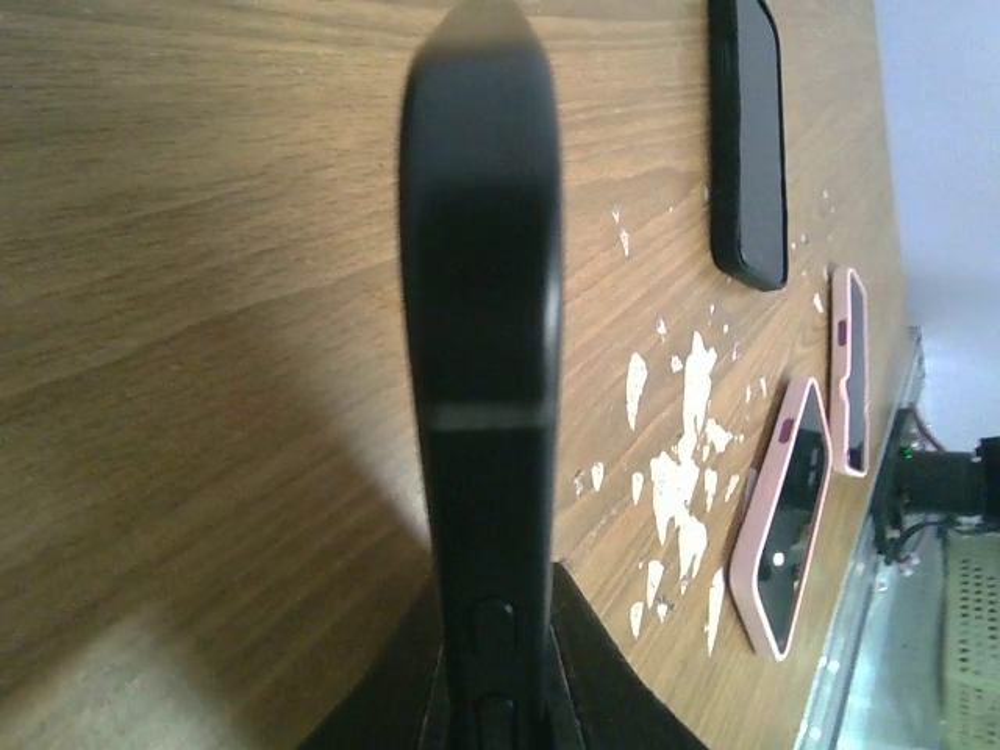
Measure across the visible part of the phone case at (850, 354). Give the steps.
Real size ≈ 15.0 cm
Edge pixels: (850, 269), (850, 475)
Size in pixels = 475 − 269 = 206 px
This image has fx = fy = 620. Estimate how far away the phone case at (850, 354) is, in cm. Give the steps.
Distance from the camera = focal length × real size ÷ size in pixels = 620 × 15.0 ÷ 206 = 45.1 cm
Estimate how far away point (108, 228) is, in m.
0.095
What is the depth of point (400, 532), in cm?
13.8
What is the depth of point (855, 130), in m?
0.546
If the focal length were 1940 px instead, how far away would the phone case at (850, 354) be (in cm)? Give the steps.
Distance from the camera = focal length × real size ÷ size in pixels = 1940 × 15.0 ÷ 206 = 141.3 cm
